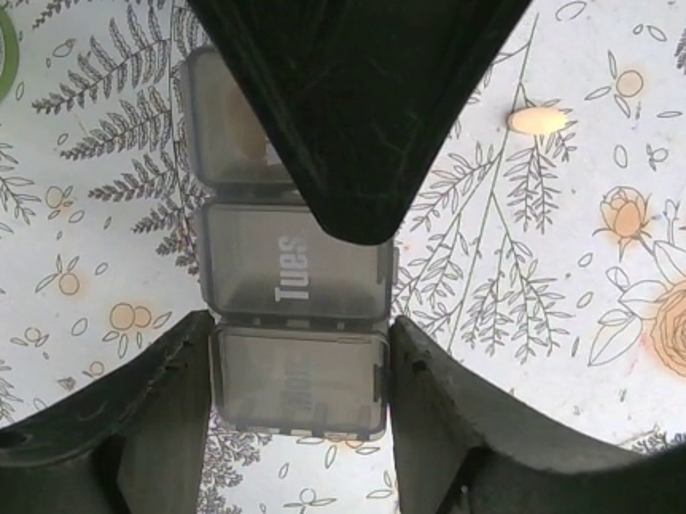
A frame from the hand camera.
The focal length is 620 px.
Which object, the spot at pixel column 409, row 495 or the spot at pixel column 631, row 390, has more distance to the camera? The spot at pixel column 631, row 390
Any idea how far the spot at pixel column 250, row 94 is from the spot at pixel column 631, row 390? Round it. 9 inches
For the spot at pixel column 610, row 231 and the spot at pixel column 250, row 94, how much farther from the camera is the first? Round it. 6 inches
